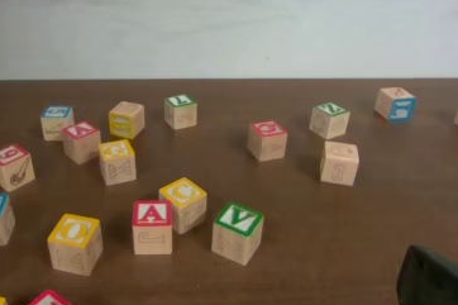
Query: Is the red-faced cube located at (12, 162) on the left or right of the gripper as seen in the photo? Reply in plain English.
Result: The lateral correction needed for the red-faced cube located at (12, 162) is to the left.
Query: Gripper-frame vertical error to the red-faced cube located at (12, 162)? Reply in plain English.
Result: The TCP, moving up or down in the end effector's frame to center on the red-faced cube located at (12, 162), needs to go 12.1 centimetres down.
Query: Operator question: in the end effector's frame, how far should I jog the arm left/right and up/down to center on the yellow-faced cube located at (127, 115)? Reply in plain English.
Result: The in-plane displacement from the gripper axis to the yellow-faced cube located at (127, 115) amounts to 5.0 centimetres to the left and 11.3 centimetres down.
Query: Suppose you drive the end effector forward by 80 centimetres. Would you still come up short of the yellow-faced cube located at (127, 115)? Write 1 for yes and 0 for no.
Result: 0
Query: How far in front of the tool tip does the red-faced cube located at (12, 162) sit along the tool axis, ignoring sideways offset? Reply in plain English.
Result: Along the tool axis, the red-faced cube located at (12, 162) sits beyond the tool tip by 26.1 centimetres.
